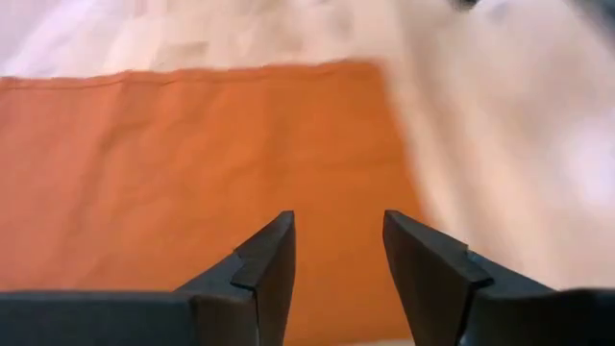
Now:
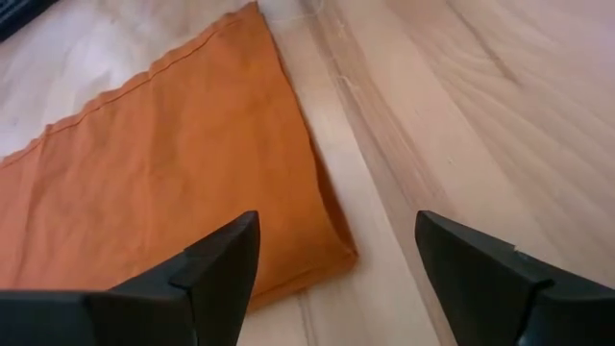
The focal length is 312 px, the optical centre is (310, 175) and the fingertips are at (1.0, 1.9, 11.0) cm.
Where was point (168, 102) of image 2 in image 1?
[281, 113]
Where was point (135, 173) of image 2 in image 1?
[239, 168]
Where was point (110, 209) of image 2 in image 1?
[204, 192]
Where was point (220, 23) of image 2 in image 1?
[344, 65]
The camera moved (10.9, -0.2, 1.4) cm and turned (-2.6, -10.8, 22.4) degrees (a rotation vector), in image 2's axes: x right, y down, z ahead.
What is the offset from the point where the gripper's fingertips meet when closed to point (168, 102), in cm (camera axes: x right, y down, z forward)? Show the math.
Match in image 1: (281, 113)
Lens distortion: small
Without the rotation = (281, 113) rotated by (2.6, 10.8, -22.4) degrees = (314, 103)
Disparity in x = 314 - 168 = 146 px
Pixels from centre = 314 - 310 = 4 px
Depth = (focal length × move right - pixels from centre × move ahead) / disparity = (312 × 10.9 - 4 × 1.4) / 146 = (3400.8 - 5.6) / 146 = 3395.2 / 146 = 23.3 cm
Right of the camera = (x - centre x) × depth / focal length = (168 - 310) × 23.3 / 312 = -10.6 cm
Down from the camera = (y - centre y) × depth / focal length = (102 - 175) × 23.3 / 312 = -5.5 cm
From the fingertips = (right, down, depth) - fingertips = (-10.6, -5.5, 23.3) - (1.0, 1.9, 11.0) = (-11.6, -7.4, 12.3) cm
Would the fingertips close on that exact spot? no
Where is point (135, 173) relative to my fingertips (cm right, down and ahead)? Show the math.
Match in image 1: (239, 168)
Lens distortion: small
Without the rotation = (239, 168) rotated by (2.6, 10.8, -22.4) degrees = (297, 170)
Disparity in x = 297 - 135 = 162 px
Pixels from centre = 297 - 310 = -13 px
Depth = (focal length × move right - pixels from centre × move ahead) / disparity = (312 × 10.9 - (-13) × 1.4) / 162 = (3400.8 - (-18.2)) / 162 = 3419 / 162 = 21.1 cm
Right of the camera = (x - centre x) × depth / focal length = (135 - 310) × 21.1 / 312 = -11.8 cm
Down from the camera = (y - centre y) × depth / focal length = (173 - 175) × 21.1 / 312 = -0.1 cm
From the fingertips = (right, down, depth) - fingertips = (-11.8, -0.1, 21.1) - (1.0, 1.9, 11.0) = (-12.8, -2.0, 10.1) cm
Would the fingertips close on that exact spot? no
